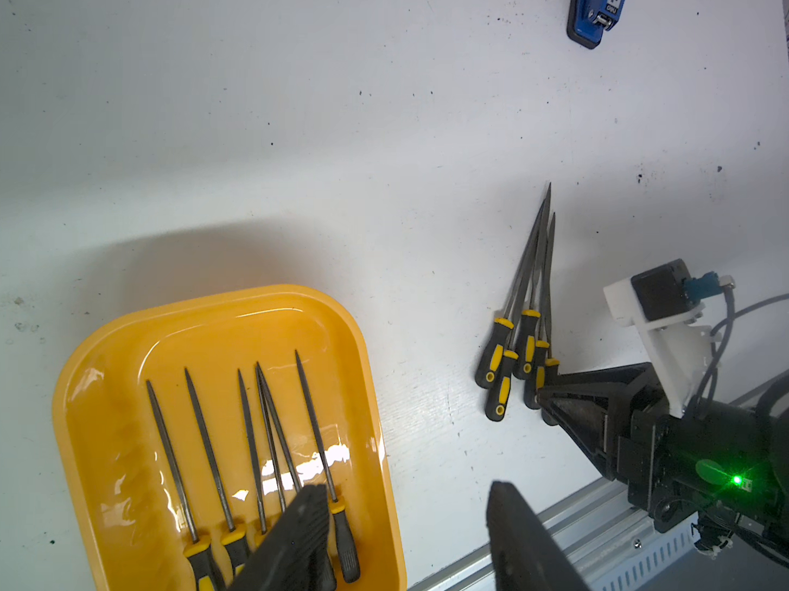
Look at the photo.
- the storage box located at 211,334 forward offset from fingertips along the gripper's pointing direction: 163 millimeters
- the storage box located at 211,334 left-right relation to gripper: left
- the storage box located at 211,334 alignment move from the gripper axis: 145 millimeters to the left / 57 millimeters down
